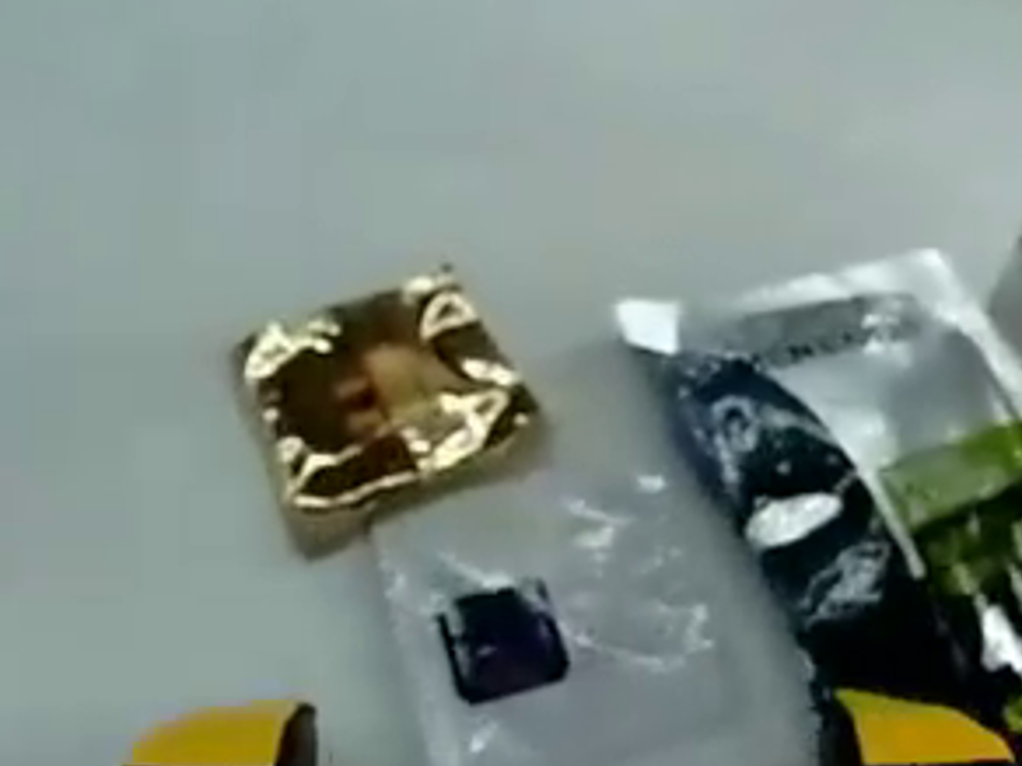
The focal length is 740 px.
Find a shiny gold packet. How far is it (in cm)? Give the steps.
Location: (376, 400)
Endpoints: (267, 436), (507, 358)
Size in the image = sqrt((507 - 267)^2 + (436 - 358)^2) = 252 px
Physical size ≈ 6.1 cm
Depth = focal length * physical size / size in the image = 740 * 6.1 / 252 = 17.9 cm
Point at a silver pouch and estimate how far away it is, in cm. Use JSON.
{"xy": [838, 323], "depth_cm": 19.4}
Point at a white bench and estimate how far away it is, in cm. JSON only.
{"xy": [400, 92], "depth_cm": 25.5}
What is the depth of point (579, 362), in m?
0.184
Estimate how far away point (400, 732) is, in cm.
12.9
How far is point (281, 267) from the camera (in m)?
0.198
